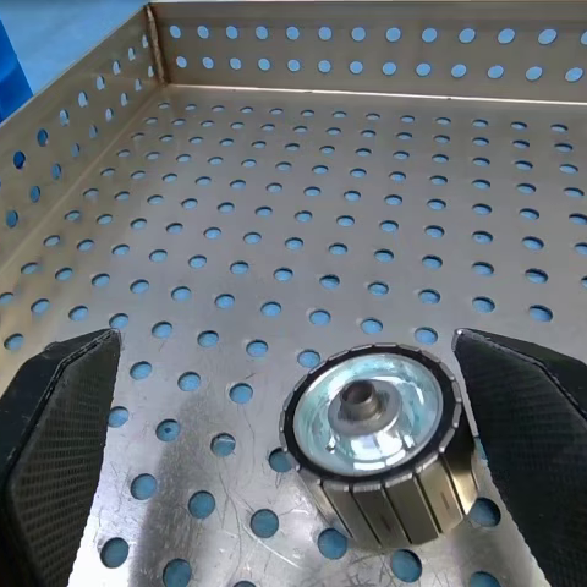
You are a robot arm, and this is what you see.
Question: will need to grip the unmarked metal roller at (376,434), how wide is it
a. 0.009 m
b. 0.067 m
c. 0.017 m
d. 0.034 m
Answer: d

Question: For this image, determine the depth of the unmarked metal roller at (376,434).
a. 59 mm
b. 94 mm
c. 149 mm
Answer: b

